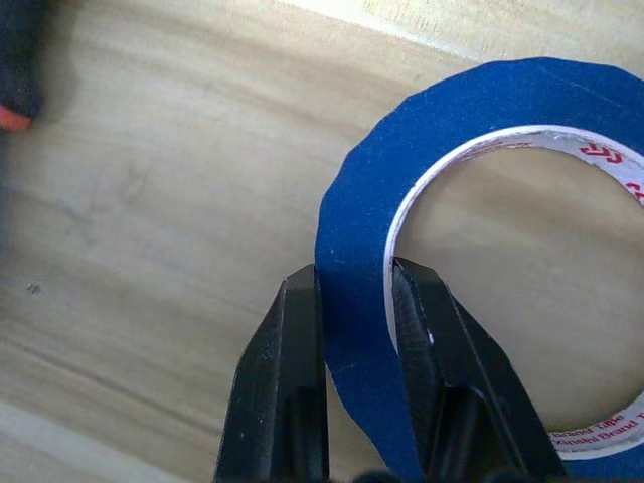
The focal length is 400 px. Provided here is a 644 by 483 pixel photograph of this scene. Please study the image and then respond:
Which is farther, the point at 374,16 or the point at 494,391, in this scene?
the point at 374,16

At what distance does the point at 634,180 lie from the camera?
96 millimetres

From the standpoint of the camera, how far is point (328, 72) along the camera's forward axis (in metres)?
0.112

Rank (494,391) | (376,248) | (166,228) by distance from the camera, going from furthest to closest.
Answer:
(166,228)
(376,248)
(494,391)

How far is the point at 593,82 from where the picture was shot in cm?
9.2

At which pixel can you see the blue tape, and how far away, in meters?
[443,132], 0.096 meters

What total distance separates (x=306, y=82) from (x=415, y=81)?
0.031 m

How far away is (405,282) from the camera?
0.088 metres

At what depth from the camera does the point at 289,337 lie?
70 mm

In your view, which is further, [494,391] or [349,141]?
[349,141]

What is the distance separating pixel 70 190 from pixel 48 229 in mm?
14

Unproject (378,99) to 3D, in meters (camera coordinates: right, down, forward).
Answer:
(0.018, -0.040, 0.112)

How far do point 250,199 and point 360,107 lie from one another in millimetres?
41

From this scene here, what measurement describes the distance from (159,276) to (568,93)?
11.8cm

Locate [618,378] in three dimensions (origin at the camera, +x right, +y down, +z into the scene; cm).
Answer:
(8.1, 3.7, 10.5)

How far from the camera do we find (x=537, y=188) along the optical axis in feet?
0.353

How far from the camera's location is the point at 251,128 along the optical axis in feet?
0.375

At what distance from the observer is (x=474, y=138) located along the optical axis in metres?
0.094
